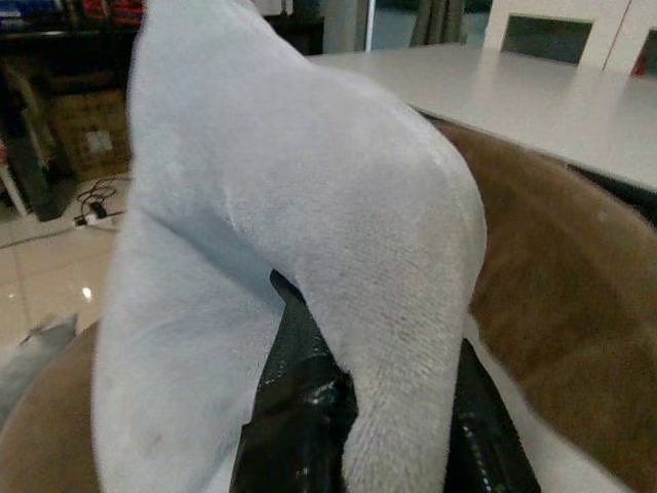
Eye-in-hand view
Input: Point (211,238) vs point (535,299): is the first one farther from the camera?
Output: Nope
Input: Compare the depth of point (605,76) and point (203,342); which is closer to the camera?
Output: Point (203,342)
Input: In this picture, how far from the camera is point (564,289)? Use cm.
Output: 37.1 cm
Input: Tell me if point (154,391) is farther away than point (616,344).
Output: Nope
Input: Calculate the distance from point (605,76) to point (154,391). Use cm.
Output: 103.7 cm
